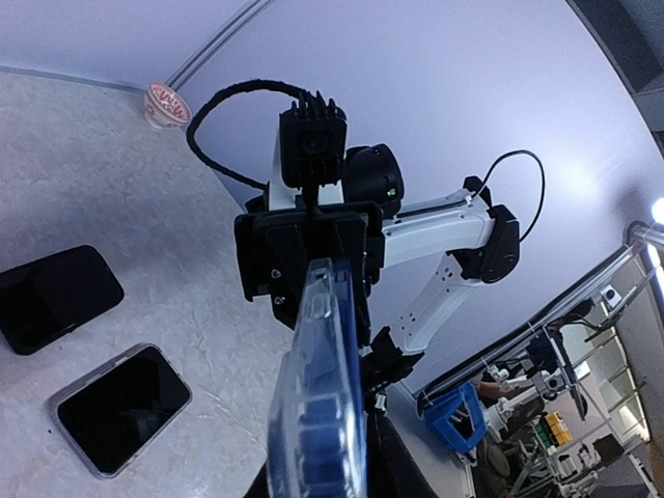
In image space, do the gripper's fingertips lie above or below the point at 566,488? above
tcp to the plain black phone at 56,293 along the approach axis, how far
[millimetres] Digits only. 167
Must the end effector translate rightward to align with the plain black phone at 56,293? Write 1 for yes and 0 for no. 0
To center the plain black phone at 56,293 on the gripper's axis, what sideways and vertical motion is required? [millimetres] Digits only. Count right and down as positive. [-260, 70]
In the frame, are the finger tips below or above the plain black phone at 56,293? below
